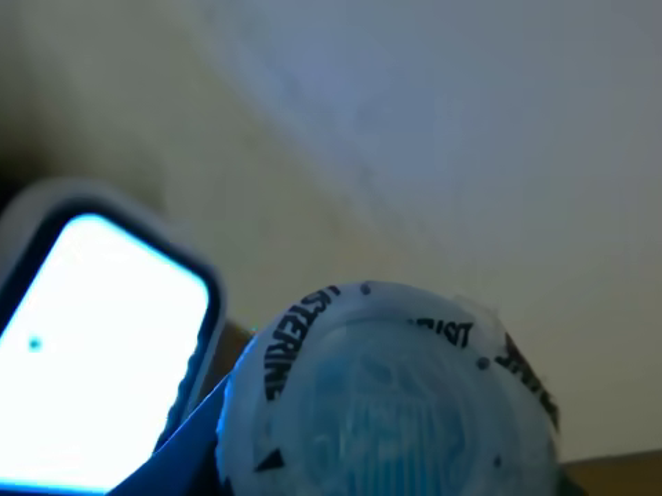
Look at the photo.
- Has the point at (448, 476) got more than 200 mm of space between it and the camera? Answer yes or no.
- no
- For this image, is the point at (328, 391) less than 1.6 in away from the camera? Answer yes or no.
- no
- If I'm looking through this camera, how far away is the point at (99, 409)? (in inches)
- Roughly 5.2 in from the viewpoint.
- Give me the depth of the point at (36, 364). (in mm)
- The camera is 121 mm from the point at (36, 364).
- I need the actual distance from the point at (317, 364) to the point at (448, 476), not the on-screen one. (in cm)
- About 2.6 cm apart.
